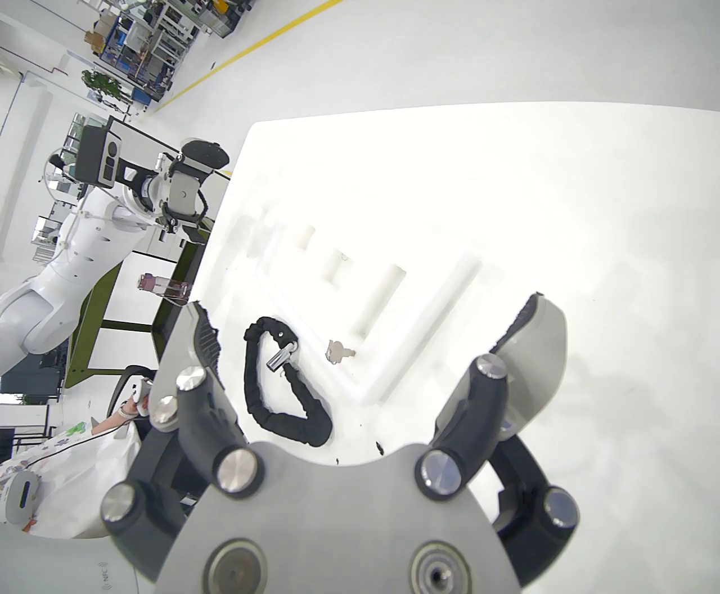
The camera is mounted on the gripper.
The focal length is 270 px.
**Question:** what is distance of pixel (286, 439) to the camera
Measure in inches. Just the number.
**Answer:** 16

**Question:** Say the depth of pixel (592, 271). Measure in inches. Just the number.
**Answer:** 8

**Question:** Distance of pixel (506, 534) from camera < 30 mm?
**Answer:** No.

